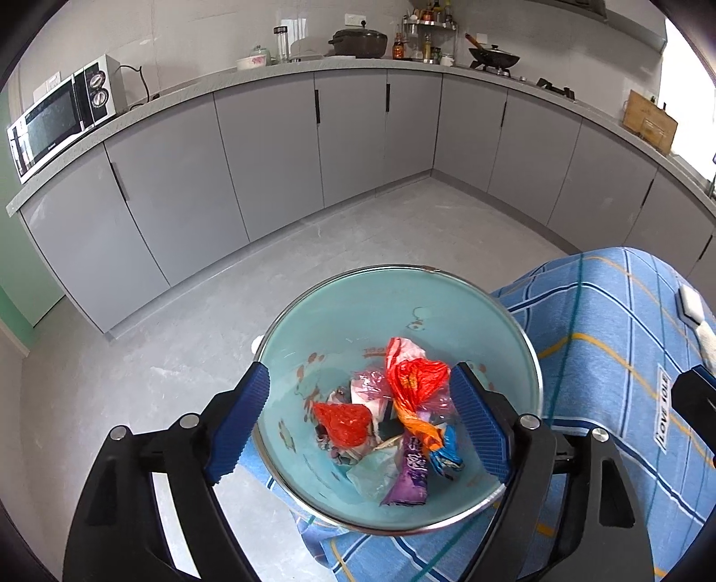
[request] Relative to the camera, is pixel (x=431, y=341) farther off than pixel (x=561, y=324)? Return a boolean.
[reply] true
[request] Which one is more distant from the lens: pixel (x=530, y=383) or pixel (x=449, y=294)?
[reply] pixel (x=449, y=294)
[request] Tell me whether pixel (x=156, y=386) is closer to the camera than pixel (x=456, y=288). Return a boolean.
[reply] false
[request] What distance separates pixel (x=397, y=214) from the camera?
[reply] 1.397 m
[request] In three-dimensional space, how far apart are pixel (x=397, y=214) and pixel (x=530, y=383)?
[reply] 1.316 m
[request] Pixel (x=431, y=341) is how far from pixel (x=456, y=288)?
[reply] 0.084 m
